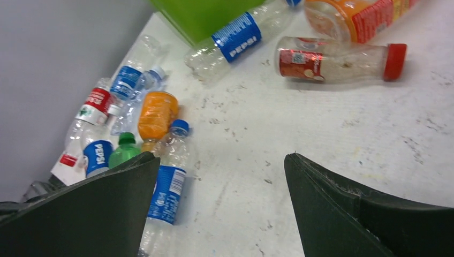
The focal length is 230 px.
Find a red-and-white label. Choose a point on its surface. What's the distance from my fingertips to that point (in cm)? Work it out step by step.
Where the fingertips would meet: at (220, 156), depth ≈ 14.9 cm
Red-and-white label: at (92, 113), depth ≈ 54.4 cm
Forward = object depth − fingertip depth = 54.4 − 14.9 = 39.5 cm
Right of the fingertips ≈ -31.1 cm
Down from the fingertips ≈ -5.2 cm
Straight-line distance = √(forward² + right² + down²) = √(39.5² + (-31.1)² + (-5.2)²) = 50.5 cm
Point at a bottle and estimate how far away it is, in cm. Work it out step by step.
Pixel: (260, 23)
Opposite edges: (235, 19), (252, 46)
Size in the image = √((252 − 235)² + (46 − 19)²) = 32 px
Actual size ≈ 5.4 cm
Depth = focal length × actual size / size in the image = 230 × 5.4 / 32 = 38.8 cm
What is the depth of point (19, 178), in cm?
59.8
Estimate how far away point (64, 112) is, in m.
0.655
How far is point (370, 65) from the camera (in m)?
0.270
